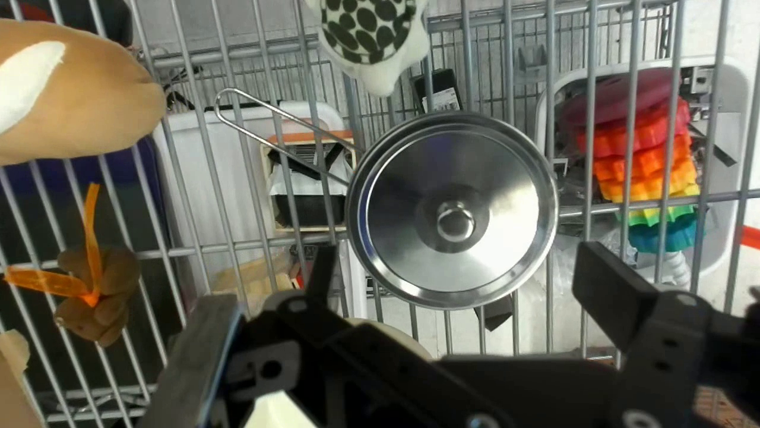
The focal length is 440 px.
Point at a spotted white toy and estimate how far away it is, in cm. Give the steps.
Position in the image: (368, 35)
Edge pixels: (323, 48), (429, 48)
Span in the image = 429 − 323 = 106 px
True span ≈ 4.8 cm
Depth = focal length × true span ÷ span in the image = 440 × 4.8 ÷ 106 = 19.9 cm
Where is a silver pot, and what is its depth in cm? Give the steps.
Position in the image: (409, 249)
Edge pixels: (345, 211), (558, 211)
Span in the image = 558 − 345 = 213 px
True span ≈ 9.7 cm
Depth = focal length × true span ÷ span in the image = 440 × 9.7 ÷ 213 = 20.0 cm
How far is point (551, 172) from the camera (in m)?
0.191
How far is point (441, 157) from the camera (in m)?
0.201
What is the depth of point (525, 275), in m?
0.195
